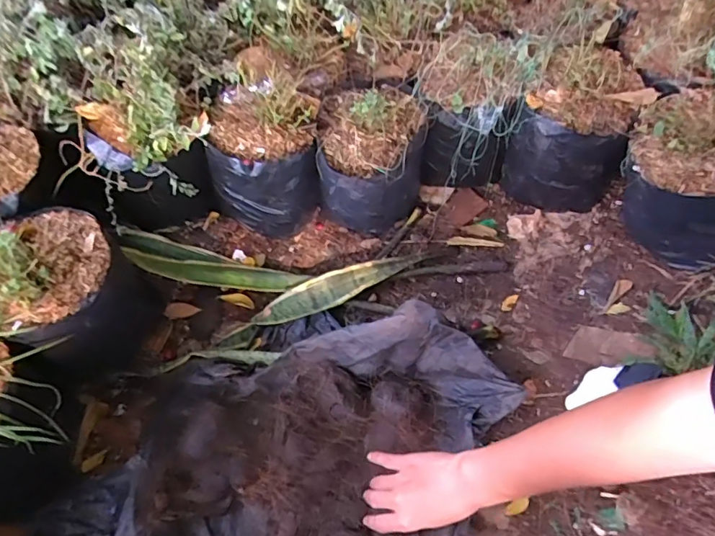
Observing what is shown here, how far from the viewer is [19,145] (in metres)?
0.602

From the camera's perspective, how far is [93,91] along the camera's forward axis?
58.2 centimetres

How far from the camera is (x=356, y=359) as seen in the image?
59.9cm

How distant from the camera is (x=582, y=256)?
2.240ft

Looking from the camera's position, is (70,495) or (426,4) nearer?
(70,495)

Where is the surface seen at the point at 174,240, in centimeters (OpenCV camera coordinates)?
(-25.4, -3.8, 69.8)

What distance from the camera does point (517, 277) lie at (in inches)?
27.40

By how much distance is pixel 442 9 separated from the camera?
66.1 centimetres

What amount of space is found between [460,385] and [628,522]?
0.713 ft

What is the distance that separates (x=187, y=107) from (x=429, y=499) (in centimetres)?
54.1

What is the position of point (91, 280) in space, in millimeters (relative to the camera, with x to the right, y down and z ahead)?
(-274, 13, 519)

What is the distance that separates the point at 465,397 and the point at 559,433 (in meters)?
0.220

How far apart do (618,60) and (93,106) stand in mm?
626

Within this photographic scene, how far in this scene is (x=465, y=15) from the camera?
2.361 ft

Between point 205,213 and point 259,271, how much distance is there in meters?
0.119

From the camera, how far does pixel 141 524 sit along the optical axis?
1.741ft

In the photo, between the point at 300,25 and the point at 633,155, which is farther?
the point at 300,25

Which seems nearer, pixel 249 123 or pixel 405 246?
pixel 249 123

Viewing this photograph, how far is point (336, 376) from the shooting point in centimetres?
59.2

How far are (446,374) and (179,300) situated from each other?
366 mm

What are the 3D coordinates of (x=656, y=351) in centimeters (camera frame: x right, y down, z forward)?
(34.9, 9.7, 58.7)
